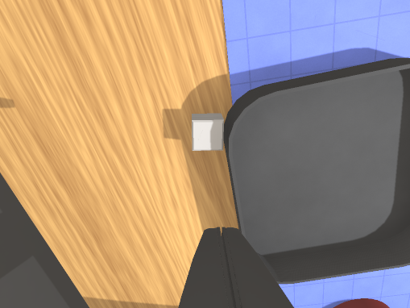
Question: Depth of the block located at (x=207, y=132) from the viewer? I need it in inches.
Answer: Roughly 8.4 inches.

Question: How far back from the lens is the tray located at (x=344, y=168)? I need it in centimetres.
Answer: 25.3 centimetres from the camera.

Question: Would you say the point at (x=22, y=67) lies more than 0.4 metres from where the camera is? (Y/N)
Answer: N

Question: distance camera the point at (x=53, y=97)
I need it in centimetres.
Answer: Roughly 22.1 centimetres from the viewpoint.

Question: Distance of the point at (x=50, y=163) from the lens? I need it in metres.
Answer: It's about 0.243 metres away.

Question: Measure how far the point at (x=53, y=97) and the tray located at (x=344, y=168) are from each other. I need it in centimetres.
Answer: Roughly 26.6 centimetres in a straight line.

